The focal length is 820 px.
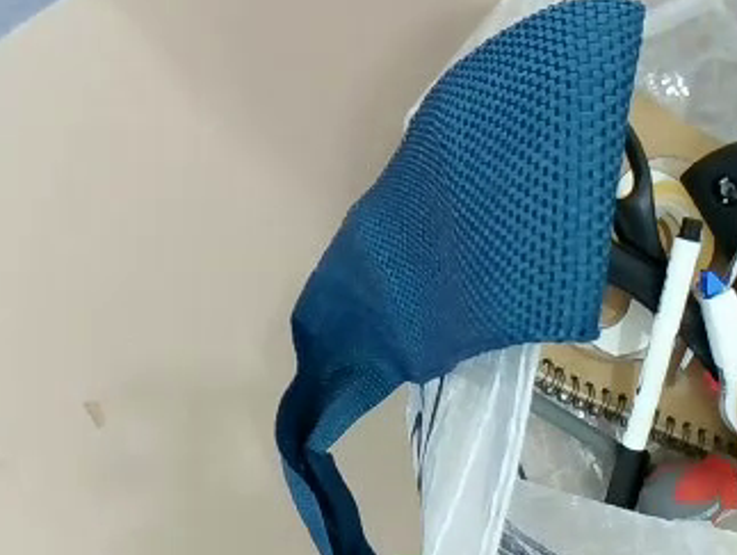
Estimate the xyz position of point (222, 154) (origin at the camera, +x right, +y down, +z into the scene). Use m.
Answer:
(-0.070, -0.059, 0.388)

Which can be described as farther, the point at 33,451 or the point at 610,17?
the point at 33,451

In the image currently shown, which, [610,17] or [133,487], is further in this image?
[133,487]

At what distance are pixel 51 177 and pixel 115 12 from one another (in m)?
0.090

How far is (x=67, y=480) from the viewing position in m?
0.369

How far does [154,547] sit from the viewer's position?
362 mm

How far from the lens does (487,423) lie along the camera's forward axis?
0.105m

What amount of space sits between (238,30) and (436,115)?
0.321 m

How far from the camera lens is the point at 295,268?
1.239ft

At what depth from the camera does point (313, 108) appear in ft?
1.274

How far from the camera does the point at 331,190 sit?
382 mm

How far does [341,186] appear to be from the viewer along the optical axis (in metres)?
0.382

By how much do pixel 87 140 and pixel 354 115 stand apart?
0.132 m

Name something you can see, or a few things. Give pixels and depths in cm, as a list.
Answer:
- blue strap (480, 186): 9.7 cm

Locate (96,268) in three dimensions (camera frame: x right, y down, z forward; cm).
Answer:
(-13.0, -0.7, 38.3)

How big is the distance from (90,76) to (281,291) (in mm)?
151

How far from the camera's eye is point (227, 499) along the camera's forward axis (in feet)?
1.194

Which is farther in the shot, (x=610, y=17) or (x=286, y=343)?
(x=286, y=343)
